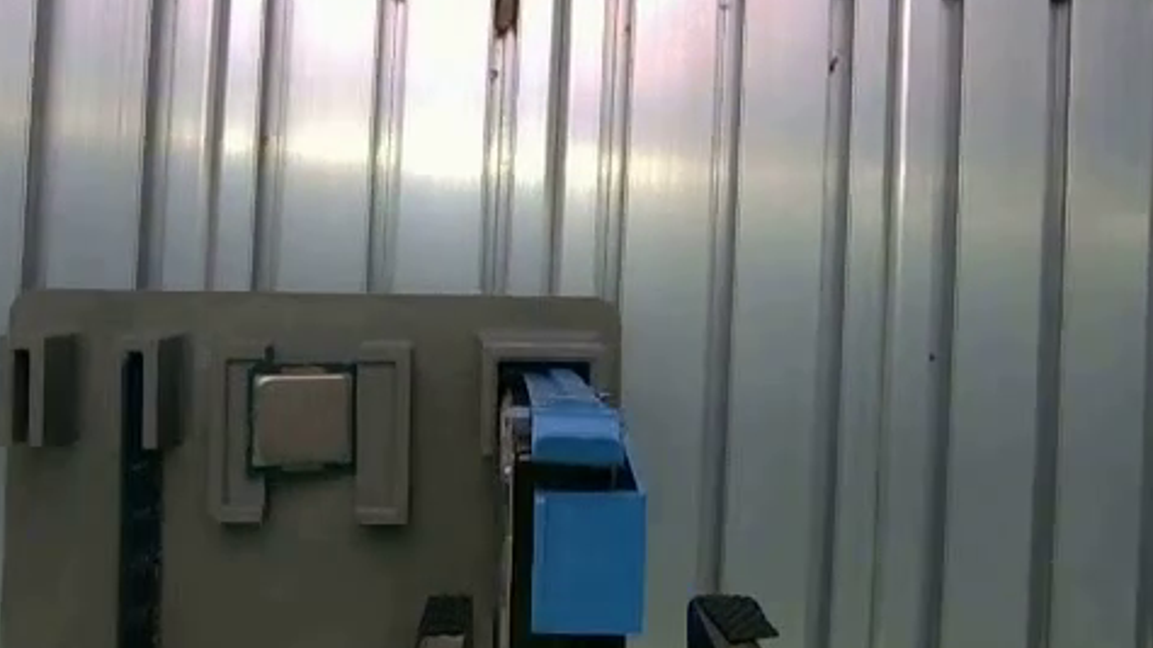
Depth-wise, which is further back, the bracketed disk at (566, 518) or the processor chip at (299, 416)? Answer in JSON. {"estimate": "processor chip"}
Judging by the image, how wide do you think the processor chip at (299, 416) is in centimeters? Roughly is fine. Answer in JSON. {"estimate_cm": 3}
